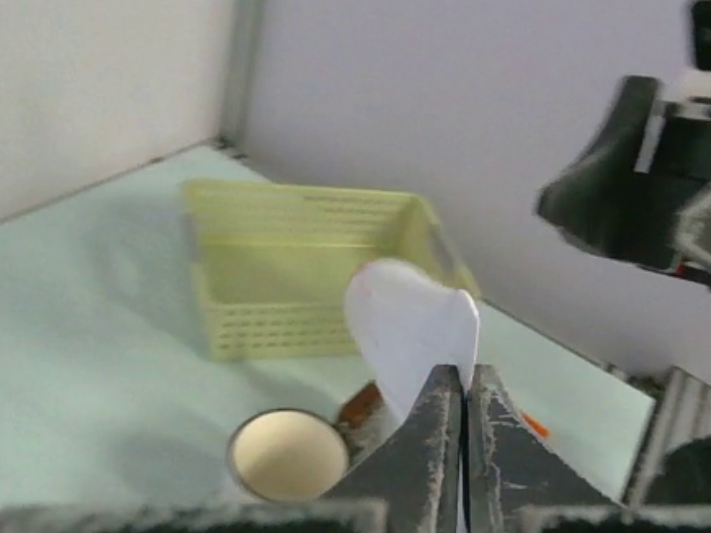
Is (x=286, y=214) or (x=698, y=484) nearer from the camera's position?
(x=698, y=484)

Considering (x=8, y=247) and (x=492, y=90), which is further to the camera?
(x=492, y=90)

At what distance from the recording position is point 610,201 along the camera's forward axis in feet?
1.16

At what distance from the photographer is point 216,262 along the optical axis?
848 mm

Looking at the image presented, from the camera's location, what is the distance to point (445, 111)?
915 mm

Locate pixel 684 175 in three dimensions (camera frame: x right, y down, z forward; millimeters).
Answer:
(172, -48, 347)

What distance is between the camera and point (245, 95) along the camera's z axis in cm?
106.7

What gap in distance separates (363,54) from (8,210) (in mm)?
456

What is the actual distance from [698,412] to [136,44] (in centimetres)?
81.3

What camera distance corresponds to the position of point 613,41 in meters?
0.77

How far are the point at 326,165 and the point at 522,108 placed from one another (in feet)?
1.04

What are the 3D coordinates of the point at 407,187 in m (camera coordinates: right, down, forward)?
(0.077, -0.111, 0.992)

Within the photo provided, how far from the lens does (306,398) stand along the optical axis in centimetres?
71.2

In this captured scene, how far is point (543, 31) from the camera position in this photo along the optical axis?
31.70 inches

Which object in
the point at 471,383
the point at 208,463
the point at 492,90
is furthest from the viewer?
the point at 492,90

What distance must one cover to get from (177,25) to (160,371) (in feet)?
1.50

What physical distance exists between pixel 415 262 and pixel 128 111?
401 mm

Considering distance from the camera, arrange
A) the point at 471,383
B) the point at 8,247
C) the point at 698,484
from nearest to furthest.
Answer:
the point at 471,383, the point at 698,484, the point at 8,247

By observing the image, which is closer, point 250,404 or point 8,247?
point 250,404

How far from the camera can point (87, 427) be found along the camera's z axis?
2.094 feet

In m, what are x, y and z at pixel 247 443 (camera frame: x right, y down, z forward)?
(-0.078, 0.134, 0.548)

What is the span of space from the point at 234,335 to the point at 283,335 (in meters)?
0.05

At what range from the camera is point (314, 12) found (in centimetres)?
96.0
